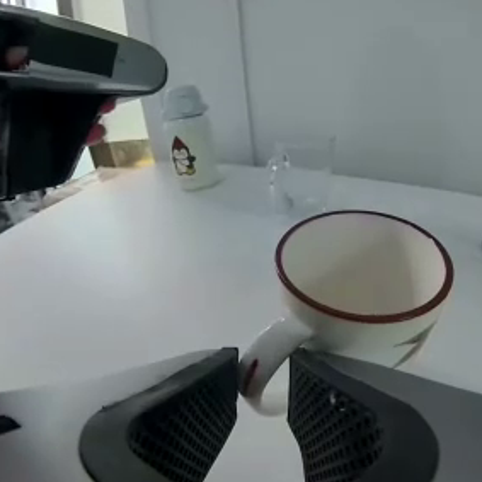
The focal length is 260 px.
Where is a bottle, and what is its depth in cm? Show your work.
Position in the image: (188, 133)
Endpoints: (177, 87), (198, 187)
Apparent span = sqrt((198 - 177)^2 + (187 - 87)^2) = 102 px
Actual span: about 17.7 cm
Depth = focal length * actual span / apparent span = 260 * 17.7 / 102 = 45.1 cm
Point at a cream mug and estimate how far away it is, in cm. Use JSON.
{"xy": [365, 281], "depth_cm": 12.8}
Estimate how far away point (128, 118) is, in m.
1.270
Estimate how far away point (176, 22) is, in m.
0.567
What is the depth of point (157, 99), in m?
0.694
